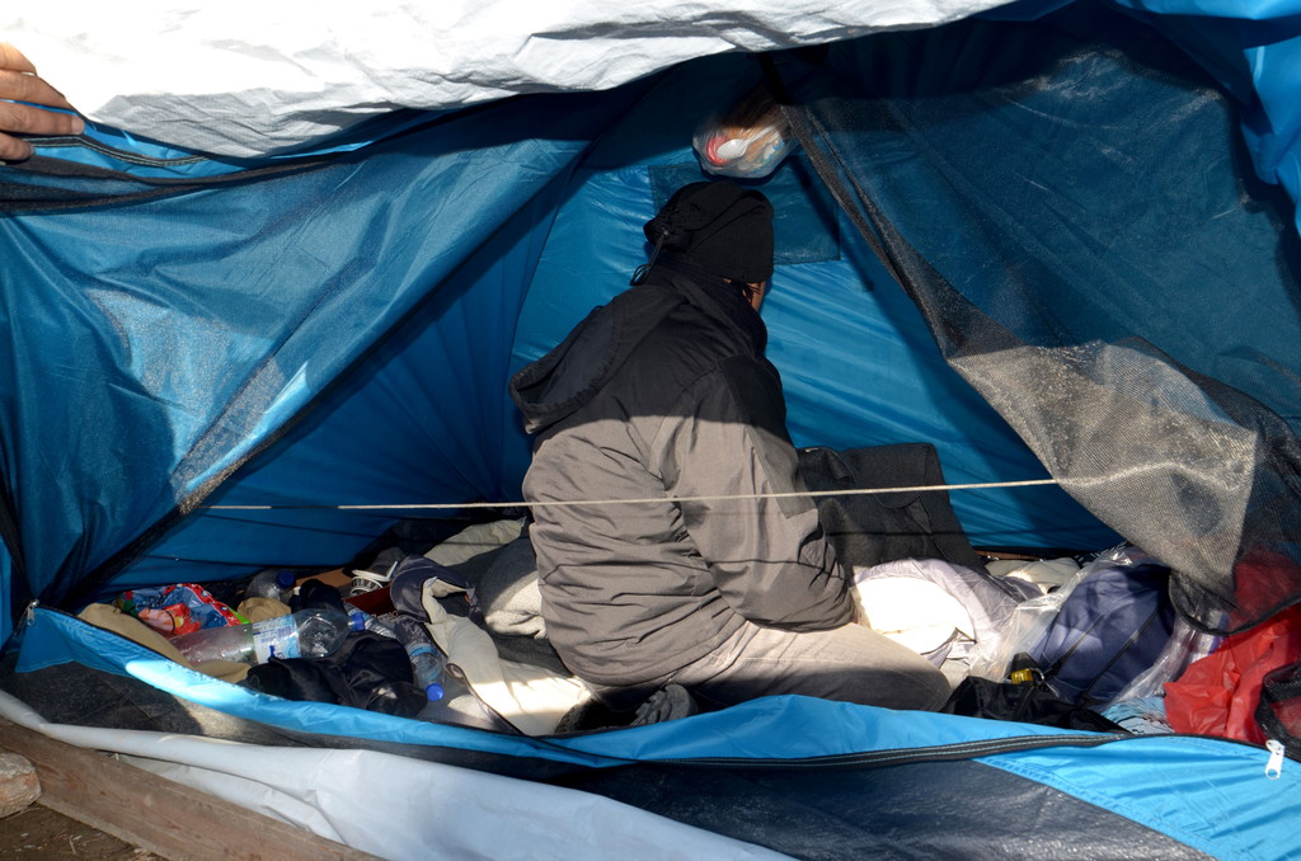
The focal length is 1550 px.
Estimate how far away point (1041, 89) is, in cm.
202.9
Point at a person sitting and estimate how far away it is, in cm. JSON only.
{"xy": [690, 489], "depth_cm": 244.7}
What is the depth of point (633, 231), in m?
3.232
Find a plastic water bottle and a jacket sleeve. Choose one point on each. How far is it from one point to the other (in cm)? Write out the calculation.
Plastic water bottle: at (272, 638), depth ≈ 307.3 cm
Jacket sleeve: at (752, 531), depth ≈ 241.7 cm
Offset across the image ≈ 94.2 cm
Depth offset = 307.3 - 241.7 = 65.6 cm
Distance = sqrt(offset across the image^2 + depth offset^2) = sqrt(94.2^2 + 65.6^2) = 114.8 cm
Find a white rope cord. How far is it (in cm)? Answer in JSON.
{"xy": [654, 498], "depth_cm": 248.4}
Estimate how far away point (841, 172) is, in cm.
214.7
